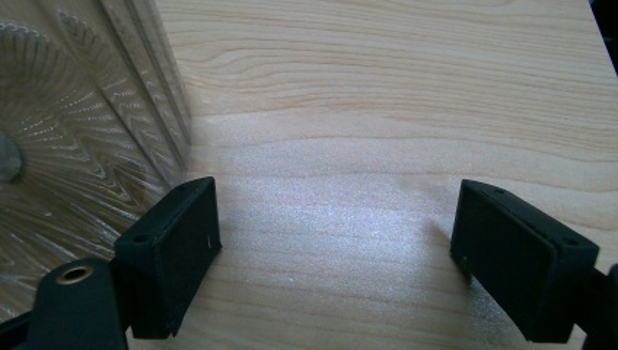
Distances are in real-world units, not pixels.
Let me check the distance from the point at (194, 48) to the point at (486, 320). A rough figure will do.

around 6 inches

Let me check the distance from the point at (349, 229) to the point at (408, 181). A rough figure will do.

around 1 inch

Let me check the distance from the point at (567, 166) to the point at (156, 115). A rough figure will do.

around 6 inches

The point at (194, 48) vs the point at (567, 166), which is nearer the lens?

the point at (567, 166)

